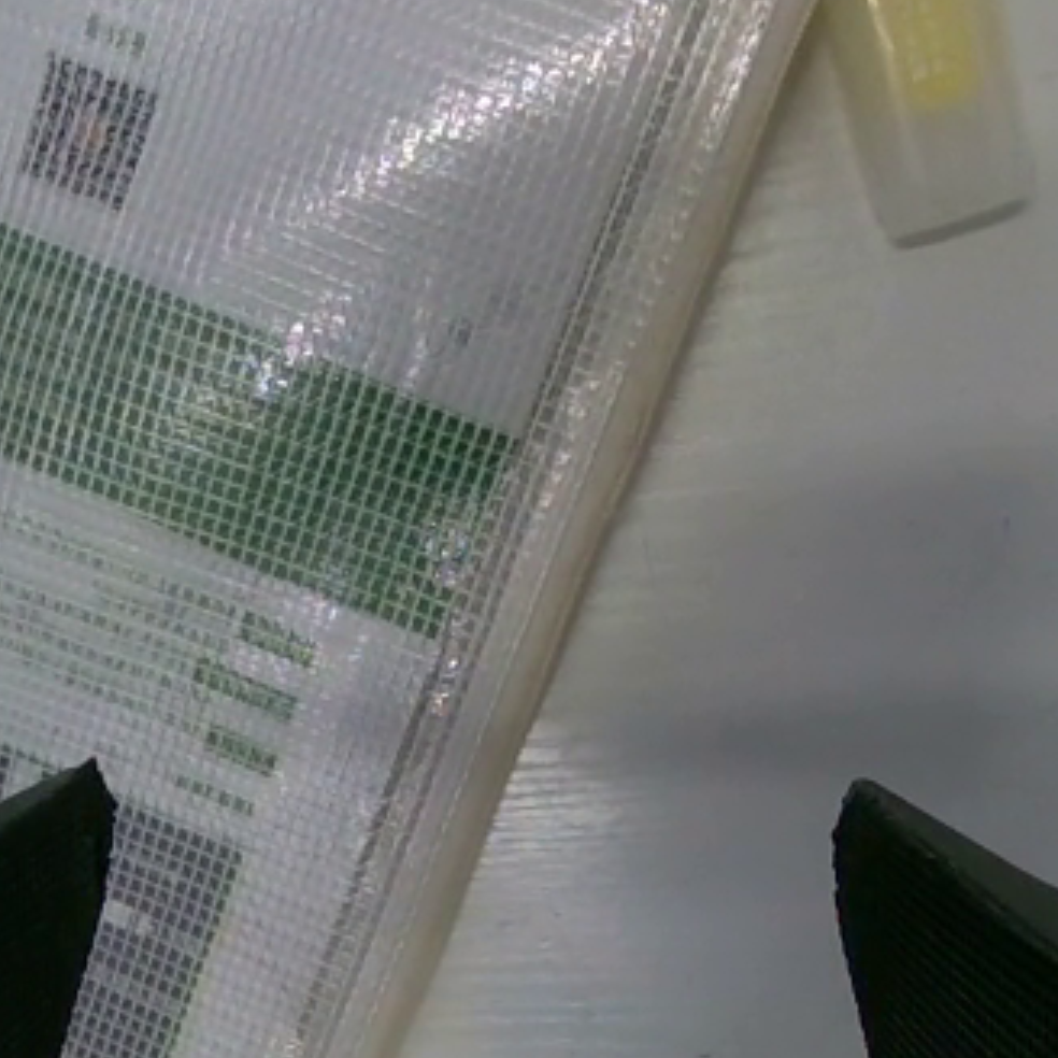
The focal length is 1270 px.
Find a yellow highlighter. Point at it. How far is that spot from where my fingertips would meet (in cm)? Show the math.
Where the fingertips would meet: pixel (464, 797), depth ≈ 14.9 cm
Yellow highlighter: pixel (911, 8), depth ≈ 18.6 cm
Forward = object depth − fingertip depth = 18.6 − 14.9 = 3.7 cm
Right of the fingertips ≈ 6.5 cm
Down from the fingertips ≈ -11.2 cm
Total distance = √(forward² + right² + down²) = √(3.7² + 6.5² + (-11.2)²) = 13.5 cm
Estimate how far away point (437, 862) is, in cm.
22.5
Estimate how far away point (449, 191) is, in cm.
19.8
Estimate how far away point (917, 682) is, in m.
0.21
